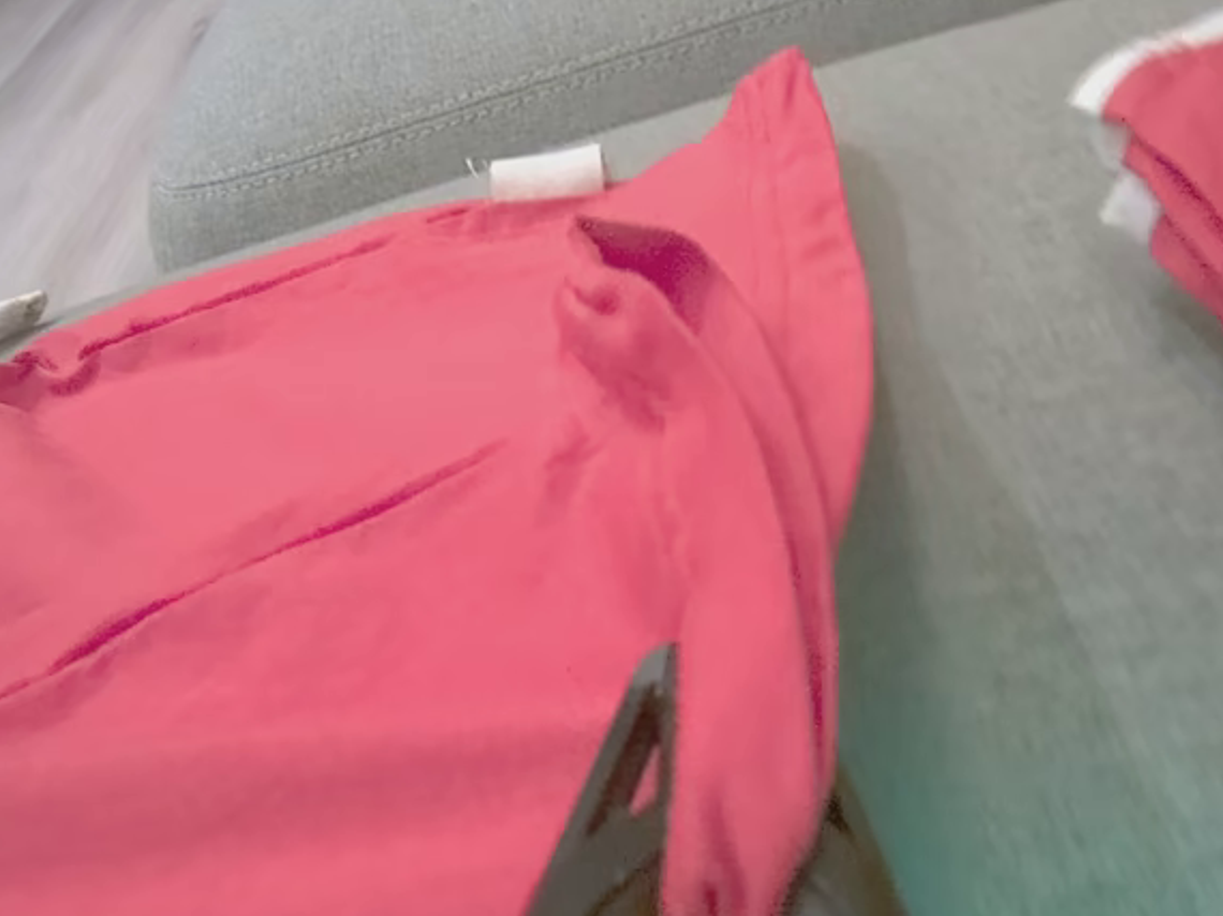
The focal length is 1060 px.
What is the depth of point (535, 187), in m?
0.277
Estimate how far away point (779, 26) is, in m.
0.409
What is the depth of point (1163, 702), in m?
0.133
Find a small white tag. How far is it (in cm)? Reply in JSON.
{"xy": [554, 174], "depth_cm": 27.8}
